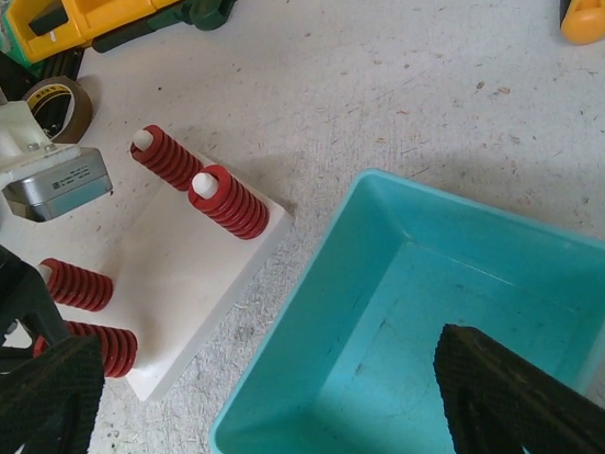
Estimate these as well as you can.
How far is the red spring seen at (166, 157) from my fingertips? Roughly is fine.
0.21 m, roughly.
Am I to the right of the teal tray seen at (339, 393), meaning I should slide left? Answer yes or no.
No.
End effector frame, image vertical: up or down toward the teal tray seen at (339, 393)?
Direction: down.
